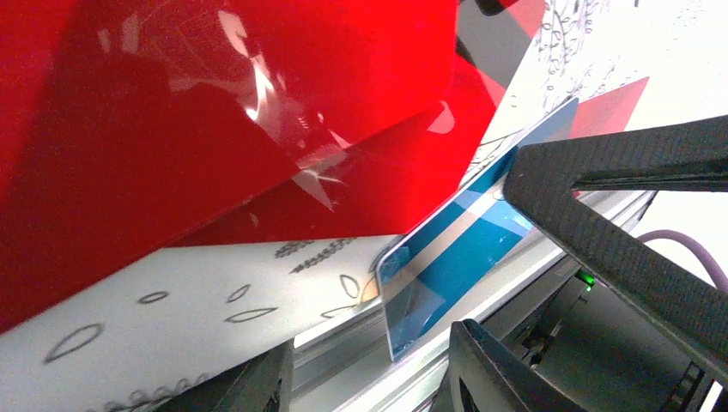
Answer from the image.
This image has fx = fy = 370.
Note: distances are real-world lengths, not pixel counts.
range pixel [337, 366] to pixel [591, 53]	0.118 m
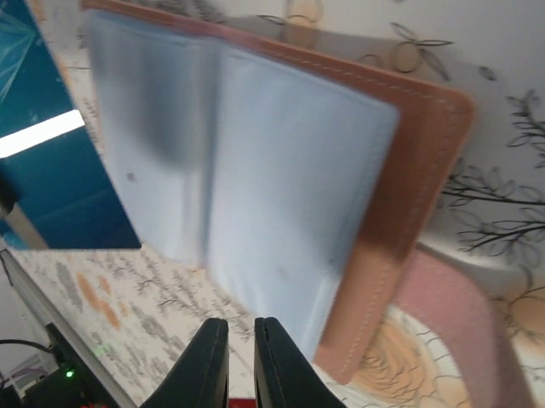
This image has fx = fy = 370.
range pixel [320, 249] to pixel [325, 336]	0.038 m
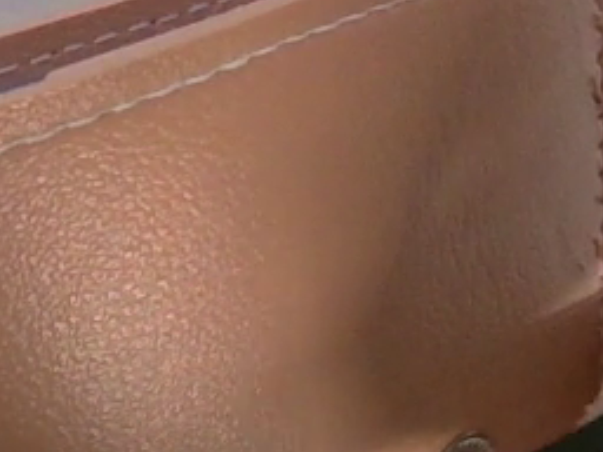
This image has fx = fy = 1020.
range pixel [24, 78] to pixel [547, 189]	0.050 m
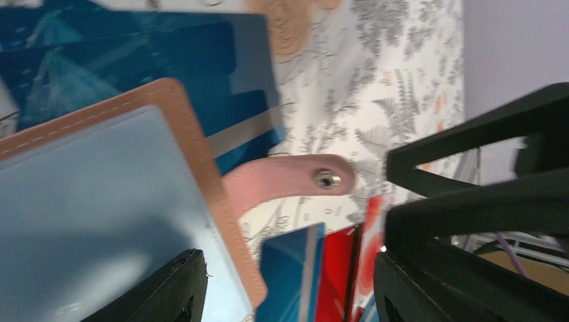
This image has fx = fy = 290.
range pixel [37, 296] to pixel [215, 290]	0.058 m
